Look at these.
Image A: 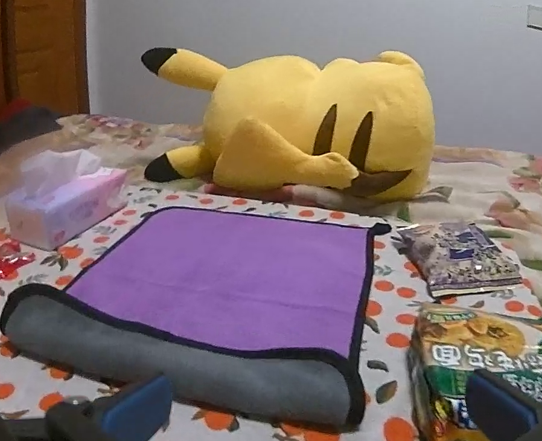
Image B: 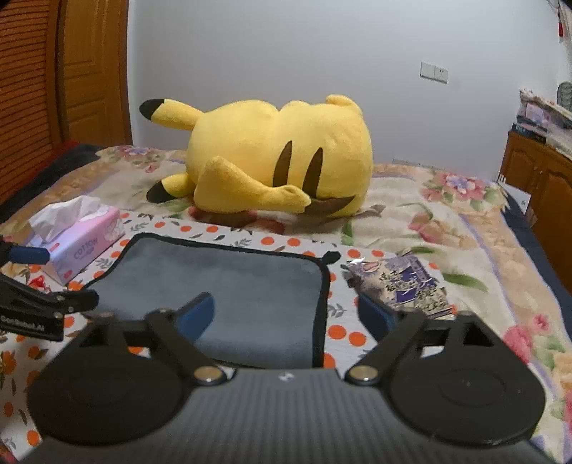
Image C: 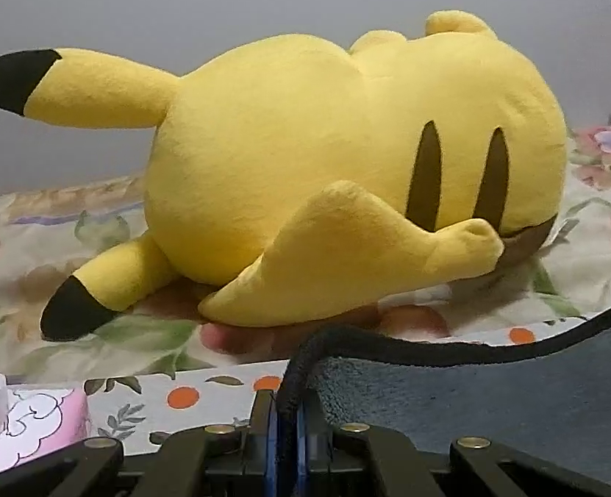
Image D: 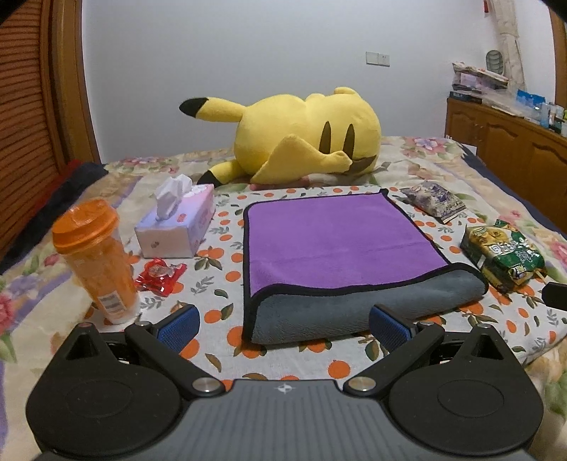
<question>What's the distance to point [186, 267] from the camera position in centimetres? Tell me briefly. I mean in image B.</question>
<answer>34.4cm, roughly.</answer>
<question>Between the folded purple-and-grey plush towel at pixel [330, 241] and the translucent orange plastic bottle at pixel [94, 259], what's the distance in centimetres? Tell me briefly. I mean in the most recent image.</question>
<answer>Close to 31.7cm.</answer>
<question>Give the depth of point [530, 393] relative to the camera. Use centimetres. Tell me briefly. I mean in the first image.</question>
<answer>The depth is 24.8cm.</answer>
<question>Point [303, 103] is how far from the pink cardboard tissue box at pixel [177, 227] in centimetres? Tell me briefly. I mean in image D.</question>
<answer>Estimated: 47.9cm.</answer>
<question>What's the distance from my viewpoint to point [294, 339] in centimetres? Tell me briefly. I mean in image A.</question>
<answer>Point [294, 339] sits about 36.2cm away.</answer>
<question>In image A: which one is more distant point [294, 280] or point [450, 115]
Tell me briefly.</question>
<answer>point [450, 115]</answer>
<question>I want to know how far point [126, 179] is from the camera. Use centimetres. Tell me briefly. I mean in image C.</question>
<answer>Somewhere near 75.3cm.</answer>
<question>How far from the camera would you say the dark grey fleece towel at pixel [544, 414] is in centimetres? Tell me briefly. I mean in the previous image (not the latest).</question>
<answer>Estimated at 19.4cm.</answer>
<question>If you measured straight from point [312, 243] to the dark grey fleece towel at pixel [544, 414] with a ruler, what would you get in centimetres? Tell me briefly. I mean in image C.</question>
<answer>The distance is about 18.9cm.</answer>
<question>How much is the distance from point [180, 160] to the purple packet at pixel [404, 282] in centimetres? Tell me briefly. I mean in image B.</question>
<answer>Roughly 76.2cm in a straight line.</answer>
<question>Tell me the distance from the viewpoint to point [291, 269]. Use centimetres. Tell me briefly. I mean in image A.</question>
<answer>It's roughly 46.5cm from the lens.</answer>
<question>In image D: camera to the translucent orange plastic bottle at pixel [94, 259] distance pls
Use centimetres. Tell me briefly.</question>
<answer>About 21.4cm.</answer>
